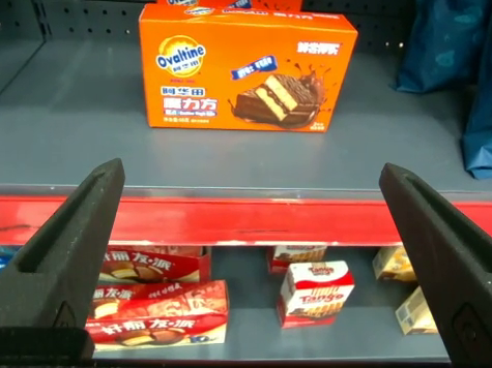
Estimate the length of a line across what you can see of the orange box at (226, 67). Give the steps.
Real span ≈ 17.4 cm
Edge pixels: (143, 65), (345, 72)
Span in pixels = √((345 - 143)² + (72 - 65)²) = 202 px
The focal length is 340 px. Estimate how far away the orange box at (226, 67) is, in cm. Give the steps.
Depth = focal length · real span / span in pixels = 340 · 17.4 / 202 = 29.3 cm
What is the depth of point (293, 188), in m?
0.278
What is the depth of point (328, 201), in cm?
27.7
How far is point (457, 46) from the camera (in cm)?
37.1
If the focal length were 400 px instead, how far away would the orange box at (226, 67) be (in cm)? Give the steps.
Depth = focal length · real span / span in pixels = 400 · 17.4 / 202 = 34.5 cm
